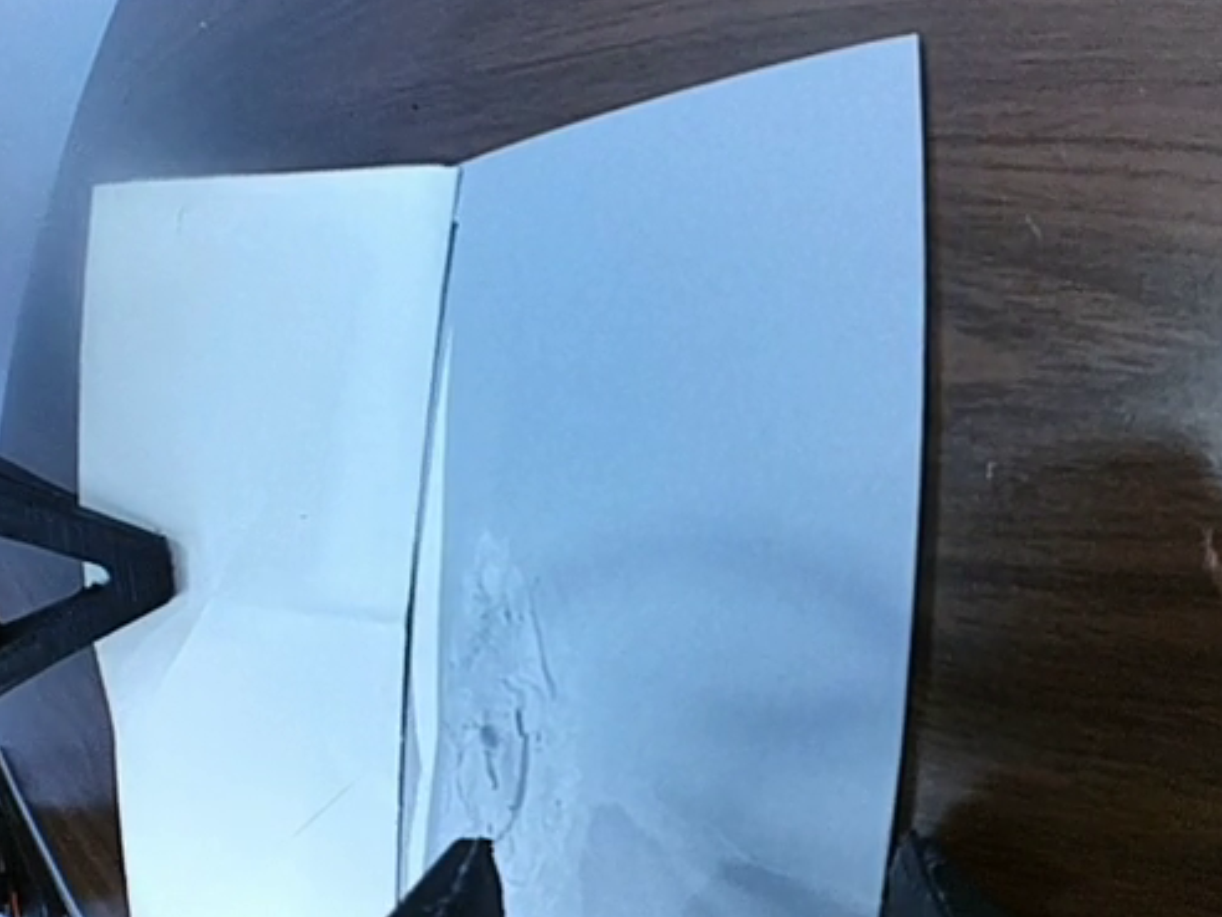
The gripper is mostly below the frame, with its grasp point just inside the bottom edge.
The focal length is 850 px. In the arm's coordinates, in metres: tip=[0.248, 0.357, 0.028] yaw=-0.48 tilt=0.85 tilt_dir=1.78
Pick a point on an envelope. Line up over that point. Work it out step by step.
Envelope: at (522, 448)
Spot straight below the gripper: (761, 857)
Gap right in the picture ~ -0.044 m
Gap up in the picture ~ 0.062 m
Picture right, in the arm's axes = (cos(yaw), sin(yaw)) = (cos(-0.48), sin(-0.48)) = (0.887, -0.462)
Picture up, in the arm's axes = (-sin(yaw), cos(yaw)) = (0.462, 0.887)
Move = gap right * picture right + gap up * picture up = -0.044 * (0.887, -0.462) + 0.062 * (0.462, 0.887) = (-0.010, 0.075) m
New position = tip + move = (0.248, 0.357) + (-0.010, 0.075) = (0.238, 0.432) m
Distance to move = sqrt((-0.010)**2 + 0.075**2) = 0.076 m
Already lined up (within 0.02 m)? 0.076 >= 0.02, so no
